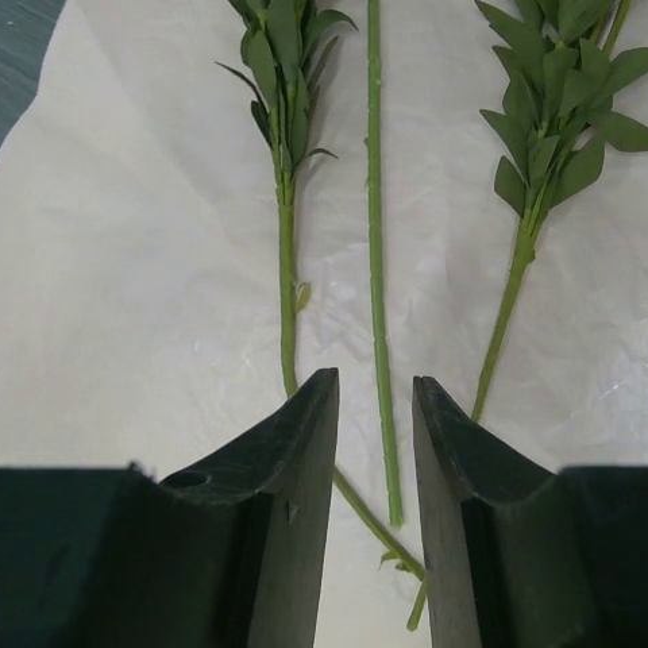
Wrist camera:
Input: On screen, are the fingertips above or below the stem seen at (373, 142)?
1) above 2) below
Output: 2)
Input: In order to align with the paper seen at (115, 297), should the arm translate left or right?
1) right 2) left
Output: 2)
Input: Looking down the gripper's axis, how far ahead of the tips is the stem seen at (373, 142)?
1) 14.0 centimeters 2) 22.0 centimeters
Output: 1)
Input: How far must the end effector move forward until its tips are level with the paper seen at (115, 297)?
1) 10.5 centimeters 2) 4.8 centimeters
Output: 1)
